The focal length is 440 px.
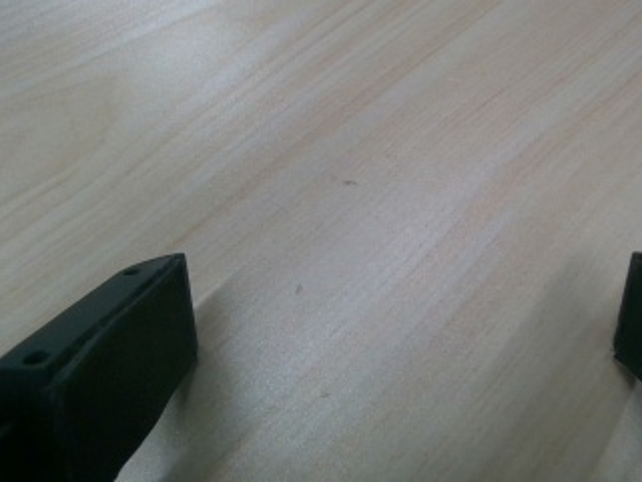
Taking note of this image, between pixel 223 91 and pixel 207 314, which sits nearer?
pixel 207 314

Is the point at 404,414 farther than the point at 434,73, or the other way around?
the point at 434,73

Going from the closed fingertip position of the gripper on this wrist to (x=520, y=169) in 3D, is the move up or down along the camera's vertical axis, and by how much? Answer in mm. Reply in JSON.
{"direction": "up", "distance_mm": 28}

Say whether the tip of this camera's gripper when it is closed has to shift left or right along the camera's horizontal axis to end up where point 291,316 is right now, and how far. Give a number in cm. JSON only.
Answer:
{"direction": "left", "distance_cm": 2.7}

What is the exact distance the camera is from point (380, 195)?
116 millimetres

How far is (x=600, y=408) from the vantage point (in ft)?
0.293

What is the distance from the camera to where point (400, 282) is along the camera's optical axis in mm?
105

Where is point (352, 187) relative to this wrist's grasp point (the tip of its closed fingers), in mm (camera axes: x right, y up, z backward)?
(-12, 22, -5)

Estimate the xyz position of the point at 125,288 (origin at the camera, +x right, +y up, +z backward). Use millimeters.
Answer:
(-31, -8, -73)

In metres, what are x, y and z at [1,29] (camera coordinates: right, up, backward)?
(-0.105, 0.070, -0.153)

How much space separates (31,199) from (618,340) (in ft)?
0.486

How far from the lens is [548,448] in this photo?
0.285 ft

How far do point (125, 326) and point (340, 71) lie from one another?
0.103m

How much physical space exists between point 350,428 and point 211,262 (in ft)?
0.168

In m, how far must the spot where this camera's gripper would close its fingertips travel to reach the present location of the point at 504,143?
0.050

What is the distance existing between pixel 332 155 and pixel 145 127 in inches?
2.17

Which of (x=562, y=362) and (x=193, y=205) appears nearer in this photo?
(x=562, y=362)

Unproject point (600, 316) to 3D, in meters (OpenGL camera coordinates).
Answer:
(0.067, -0.018, -0.098)

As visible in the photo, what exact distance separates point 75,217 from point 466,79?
11.9 centimetres

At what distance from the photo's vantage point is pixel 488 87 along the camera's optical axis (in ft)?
0.432

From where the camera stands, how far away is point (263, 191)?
118mm

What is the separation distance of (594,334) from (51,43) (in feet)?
0.599

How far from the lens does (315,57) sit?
0.141 meters

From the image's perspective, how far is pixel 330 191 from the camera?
11.7cm

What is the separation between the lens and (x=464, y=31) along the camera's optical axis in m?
0.144
